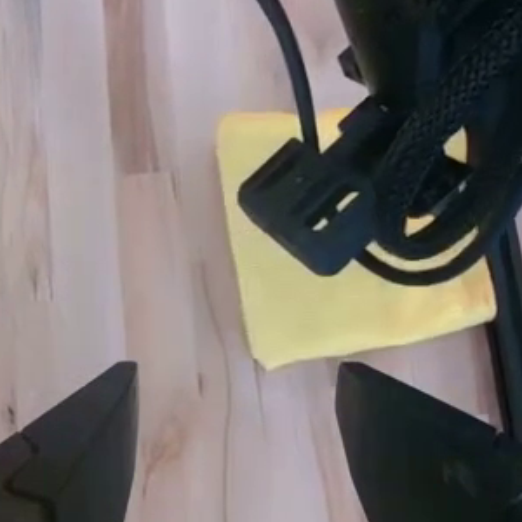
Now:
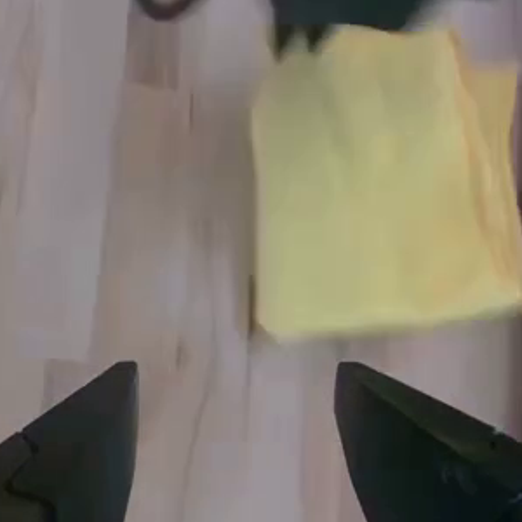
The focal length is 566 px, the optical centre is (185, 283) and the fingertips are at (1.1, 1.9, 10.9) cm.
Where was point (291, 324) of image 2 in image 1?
[283, 354]
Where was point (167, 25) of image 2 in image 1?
[142, 117]
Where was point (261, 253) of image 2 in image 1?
[246, 299]
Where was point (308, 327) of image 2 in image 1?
[300, 356]
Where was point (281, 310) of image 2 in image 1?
[271, 343]
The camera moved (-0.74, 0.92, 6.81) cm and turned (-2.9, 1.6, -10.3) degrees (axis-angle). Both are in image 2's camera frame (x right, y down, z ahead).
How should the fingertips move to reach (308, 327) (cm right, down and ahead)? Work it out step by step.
Same point in image 1: (300, 356)
Lens distortion: small
With the camera's turn undone = (300, 356) rotated by (2.9, -1.6, 10.3) degrees = (271, 345)
Parallax in x = 271 - 308 = -37 px
Pixels from centre = 271 - 185 = 86 px
Depth = (focal length * move right - pixels from centre * move ahead) / parallax = (566 * (-0.74) - 86 * 6.81) / (-37) = (-418.84 - 585.66) / (-37) = -1004.5 / (-37) = 27.1 cm
Right of the camera = (x - centre x) * depth / focal length = (308 - 185) * 27.1 / 566 = 5.9 cm
Down from the camera = (y - centre y) * depth / focal length = (327 - 283) * 27.1 / 566 = 2.1 cm
From the fingertips = (right, down, depth) - fingertips = (5.9, 2.1, 27.1) - (1.1, 1.9, 10.9) = (4.8, 0.2, 16.2) cm
Between the fingers? no
